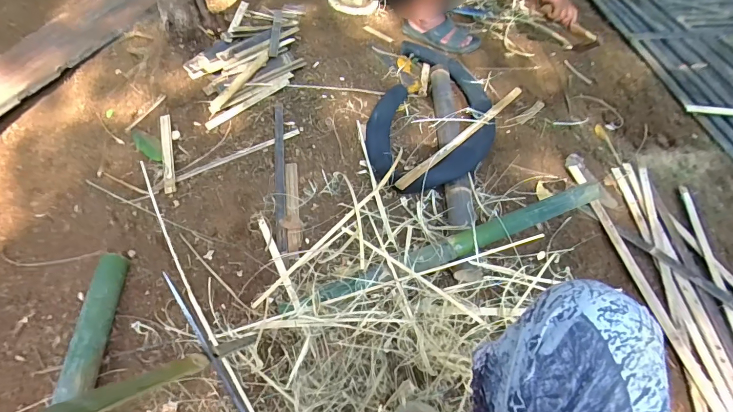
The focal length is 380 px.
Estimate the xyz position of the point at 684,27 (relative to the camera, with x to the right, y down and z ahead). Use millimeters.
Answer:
(1410, -792, 1698)

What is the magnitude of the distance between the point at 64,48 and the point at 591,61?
1.843 m

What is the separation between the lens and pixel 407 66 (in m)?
1.313

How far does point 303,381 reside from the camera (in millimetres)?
698

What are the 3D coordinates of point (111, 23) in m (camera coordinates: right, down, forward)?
(-0.865, -0.621, 1.303)

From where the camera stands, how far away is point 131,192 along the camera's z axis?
3.057ft

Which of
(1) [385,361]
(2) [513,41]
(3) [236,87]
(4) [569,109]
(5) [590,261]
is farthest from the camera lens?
(2) [513,41]

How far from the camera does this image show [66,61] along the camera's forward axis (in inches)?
45.24

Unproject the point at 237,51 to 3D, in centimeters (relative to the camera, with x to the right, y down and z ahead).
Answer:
(-36.6, -43.8, 109.1)

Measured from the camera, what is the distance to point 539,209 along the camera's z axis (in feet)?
2.803

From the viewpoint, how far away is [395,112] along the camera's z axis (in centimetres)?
118.1

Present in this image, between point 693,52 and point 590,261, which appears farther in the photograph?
point 693,52

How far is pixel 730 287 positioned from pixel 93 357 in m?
1.348

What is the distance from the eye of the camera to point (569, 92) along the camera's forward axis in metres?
1.348

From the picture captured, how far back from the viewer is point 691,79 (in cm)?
149.8

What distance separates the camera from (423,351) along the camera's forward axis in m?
0.743

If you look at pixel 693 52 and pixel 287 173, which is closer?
pixel 287 173

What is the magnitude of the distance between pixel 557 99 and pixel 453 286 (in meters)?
0.851

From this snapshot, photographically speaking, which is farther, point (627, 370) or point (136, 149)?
point (136, 149)

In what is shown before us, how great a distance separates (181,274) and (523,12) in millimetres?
1669

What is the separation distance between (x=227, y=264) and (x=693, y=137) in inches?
58.64

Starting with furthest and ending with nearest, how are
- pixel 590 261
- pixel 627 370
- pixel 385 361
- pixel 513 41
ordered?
pixel 513 41
pixel 590 261
pixel 385 361
pixel 627 370

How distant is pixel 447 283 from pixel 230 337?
47.1 cm
